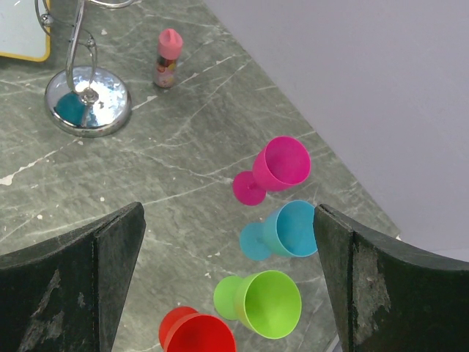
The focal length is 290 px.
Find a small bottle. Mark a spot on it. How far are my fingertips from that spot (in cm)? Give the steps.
Where the fingertips would meet: at (234, 206), depth ≈ 14.9 cm
Small bottle: at (170, 40), depth ≈ 49.8 cm
Forward = object depth − fingertip depth = 49.8 − 14.9 = 34.9 cm
Right of the fingertips ≈ -11.8 cm
Down from the fingertips ≈ -24.8 cm
Straight-line distance = √(forward² + right² + down²) = √(34.9² + (-11.8)² + (-24.8)²) = 44.4 cm
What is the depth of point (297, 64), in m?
0.643
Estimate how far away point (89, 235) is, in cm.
9.5
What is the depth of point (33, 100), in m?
0.512
